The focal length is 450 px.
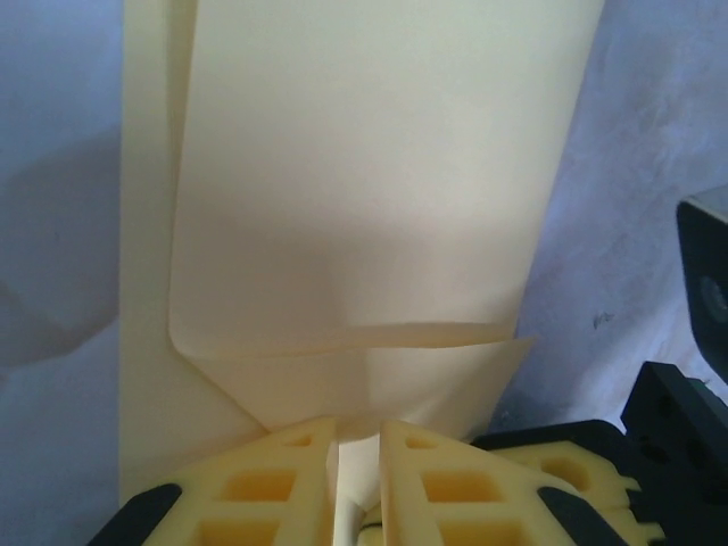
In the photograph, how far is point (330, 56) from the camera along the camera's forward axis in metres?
0.071

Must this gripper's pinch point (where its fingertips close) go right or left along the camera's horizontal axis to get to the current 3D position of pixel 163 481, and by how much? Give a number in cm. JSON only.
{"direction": "left", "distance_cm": 2.9}

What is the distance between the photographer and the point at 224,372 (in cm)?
7.8

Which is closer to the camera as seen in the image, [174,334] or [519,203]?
[174,334]

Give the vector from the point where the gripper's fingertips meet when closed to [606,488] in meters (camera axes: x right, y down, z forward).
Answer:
(0.055, 0.013, 0.005)

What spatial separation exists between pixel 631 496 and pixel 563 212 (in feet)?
0.234

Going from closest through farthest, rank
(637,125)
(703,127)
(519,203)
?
(519,203) → (637,125) → (703,127)

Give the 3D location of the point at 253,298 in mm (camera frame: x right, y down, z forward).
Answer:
(-18, 4, 77)

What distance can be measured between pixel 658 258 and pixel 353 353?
0.472 feet

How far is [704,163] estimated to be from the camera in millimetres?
169

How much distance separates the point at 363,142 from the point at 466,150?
2.7 centimetres

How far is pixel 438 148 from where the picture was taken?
0.298 ft

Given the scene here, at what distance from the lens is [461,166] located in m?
0.096

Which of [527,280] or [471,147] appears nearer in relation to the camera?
[471,147]

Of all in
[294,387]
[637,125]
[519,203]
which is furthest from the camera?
[637,125]

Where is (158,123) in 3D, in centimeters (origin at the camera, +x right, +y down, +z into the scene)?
(-2.7, -2.1, 6.0)

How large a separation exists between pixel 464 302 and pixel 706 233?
0.050 meters

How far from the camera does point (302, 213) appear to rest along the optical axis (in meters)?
0.077

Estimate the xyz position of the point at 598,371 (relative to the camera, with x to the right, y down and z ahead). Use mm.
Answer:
(95, 37, 174)

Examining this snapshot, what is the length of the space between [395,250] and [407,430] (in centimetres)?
3.5

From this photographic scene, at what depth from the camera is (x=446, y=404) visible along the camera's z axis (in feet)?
0.385

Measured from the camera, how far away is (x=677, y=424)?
0.373ft

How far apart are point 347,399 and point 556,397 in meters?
0.098

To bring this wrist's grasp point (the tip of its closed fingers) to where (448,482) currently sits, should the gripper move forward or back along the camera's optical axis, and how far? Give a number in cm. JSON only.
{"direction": "back", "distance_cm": 2.2}

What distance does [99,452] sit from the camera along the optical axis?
0.228ft

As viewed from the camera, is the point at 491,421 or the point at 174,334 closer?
the point at 174,334

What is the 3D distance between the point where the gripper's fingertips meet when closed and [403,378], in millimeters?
18
